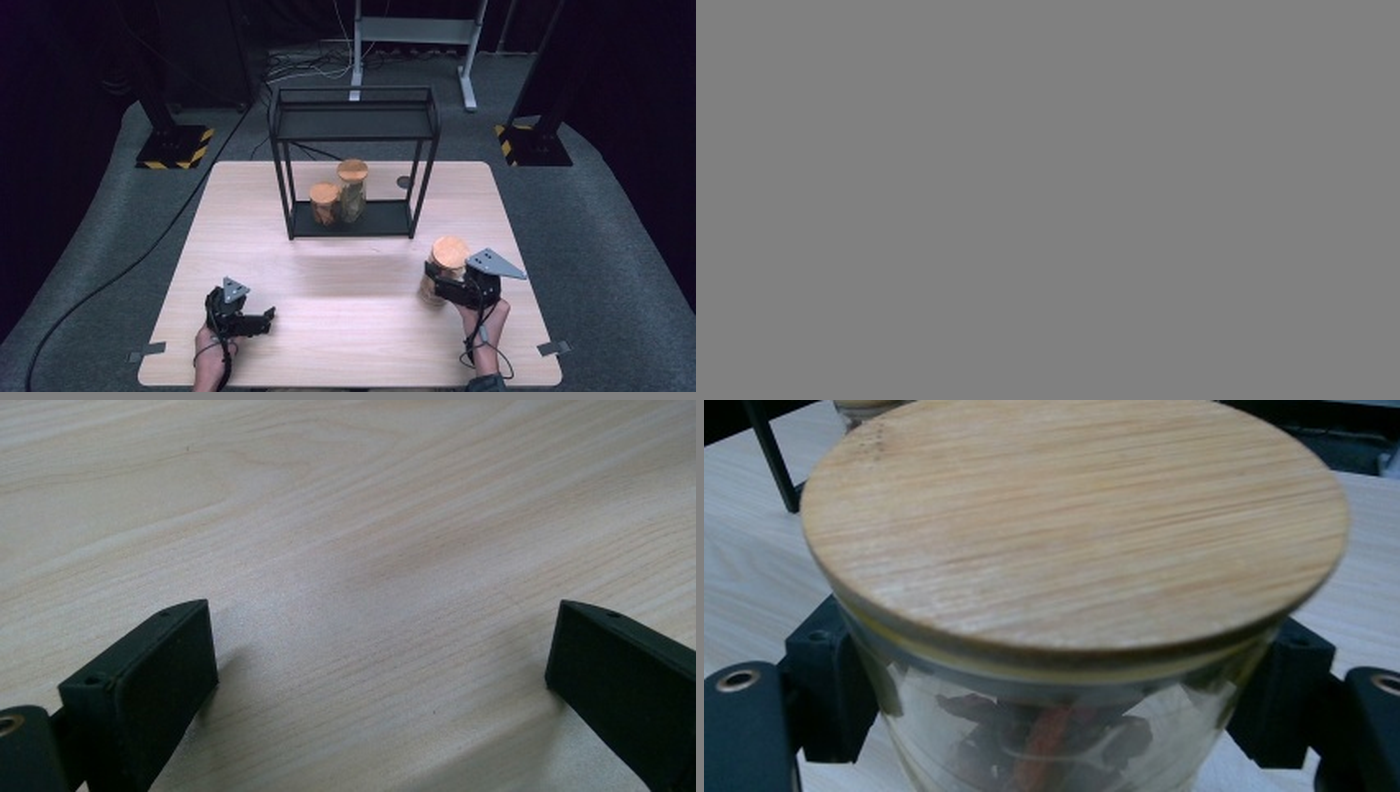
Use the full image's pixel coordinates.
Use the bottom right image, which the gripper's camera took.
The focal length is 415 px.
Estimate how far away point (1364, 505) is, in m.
0.347
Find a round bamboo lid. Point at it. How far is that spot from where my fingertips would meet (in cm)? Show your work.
Where the fingertips would meet: pixel (1032, 587), depth: about 11.2 cm
Round bamboo lid: pixel (1074, 507), depth: about 5.5 cm
Forward = object depth - fingertip depth = 5.5 - 11.2 = -5.7 cm
Right of the fingertips: about 0.1 cm
Down from the fingertips: about -1.4 cm
Distance = sqrt(forward^2 + right^2 + down^2) = sqrt((-5.7)^2 + 0.1^2 + (-1.4)^2) = 5.9 cm
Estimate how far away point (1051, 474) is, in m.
0.061
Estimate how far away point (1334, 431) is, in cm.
186.5
